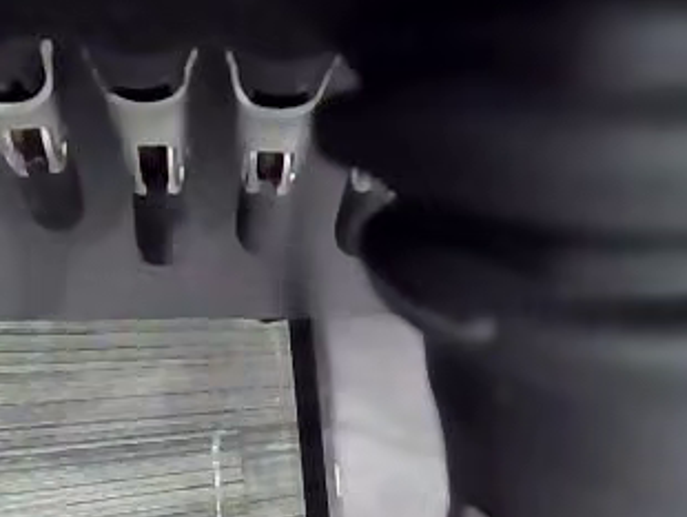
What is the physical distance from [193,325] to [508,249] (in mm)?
614

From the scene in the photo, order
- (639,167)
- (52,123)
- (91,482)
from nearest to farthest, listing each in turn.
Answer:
(639,167) → (52,123) → (91,482)

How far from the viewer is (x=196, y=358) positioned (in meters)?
0.644

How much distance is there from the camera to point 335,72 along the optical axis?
0.358 feet

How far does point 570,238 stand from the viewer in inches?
2.57

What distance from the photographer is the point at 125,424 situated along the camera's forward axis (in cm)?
58.7

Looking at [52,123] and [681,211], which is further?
[52,123]

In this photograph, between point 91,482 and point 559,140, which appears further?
point 91,482

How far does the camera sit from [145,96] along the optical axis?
12.2cm

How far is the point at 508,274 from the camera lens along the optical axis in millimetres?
69

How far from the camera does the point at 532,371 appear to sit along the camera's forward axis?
7.0 cm

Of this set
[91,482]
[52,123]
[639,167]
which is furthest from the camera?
[91,482]

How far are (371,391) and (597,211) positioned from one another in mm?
600

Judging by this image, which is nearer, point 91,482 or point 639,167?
point 639,167

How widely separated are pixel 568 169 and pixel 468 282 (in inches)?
0.56

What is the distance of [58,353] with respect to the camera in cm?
56.5

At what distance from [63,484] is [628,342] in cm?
57.7

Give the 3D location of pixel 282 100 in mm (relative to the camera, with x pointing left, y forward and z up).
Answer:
(11, 125, 28)

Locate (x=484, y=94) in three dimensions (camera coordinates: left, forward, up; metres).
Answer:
(-0.012, 0.065, 0.014)

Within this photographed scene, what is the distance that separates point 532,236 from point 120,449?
0.584 metres

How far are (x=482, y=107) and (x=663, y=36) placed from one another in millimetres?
14

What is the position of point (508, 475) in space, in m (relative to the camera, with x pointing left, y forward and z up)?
(-0.019, 0.082, -0.026)

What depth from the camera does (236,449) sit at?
0.648 meters
